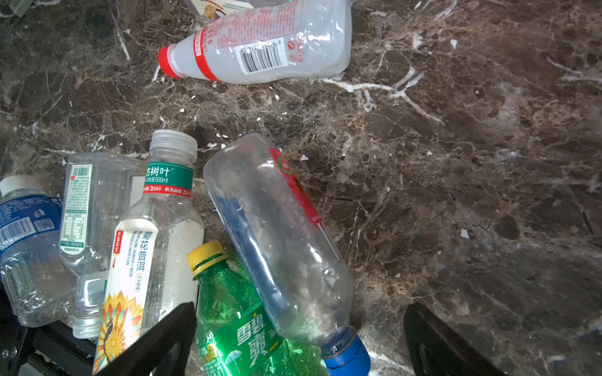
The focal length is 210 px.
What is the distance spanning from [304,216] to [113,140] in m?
0.29

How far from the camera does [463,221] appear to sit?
172 mm

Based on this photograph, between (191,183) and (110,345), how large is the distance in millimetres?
132

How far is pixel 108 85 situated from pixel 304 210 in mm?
329

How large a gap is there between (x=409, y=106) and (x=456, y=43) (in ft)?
0.22

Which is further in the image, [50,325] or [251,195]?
[50,325]

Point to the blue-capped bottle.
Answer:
[277,235]

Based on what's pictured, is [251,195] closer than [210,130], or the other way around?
[251,195]

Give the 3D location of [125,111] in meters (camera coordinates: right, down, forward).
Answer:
(-0.224, -0.102, 0.272)

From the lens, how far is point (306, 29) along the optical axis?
15.7 cm

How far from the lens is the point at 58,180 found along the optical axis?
11.28 inches

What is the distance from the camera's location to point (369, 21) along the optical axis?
0.685 ft

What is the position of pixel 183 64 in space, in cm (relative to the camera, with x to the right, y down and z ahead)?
(-11.9, -12.7, 21.8)

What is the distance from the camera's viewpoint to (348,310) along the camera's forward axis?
14.6 cm

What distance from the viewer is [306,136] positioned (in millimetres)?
211

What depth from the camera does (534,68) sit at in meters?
0.17

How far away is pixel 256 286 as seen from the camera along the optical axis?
0.14 meters

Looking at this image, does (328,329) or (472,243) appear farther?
(472,243)
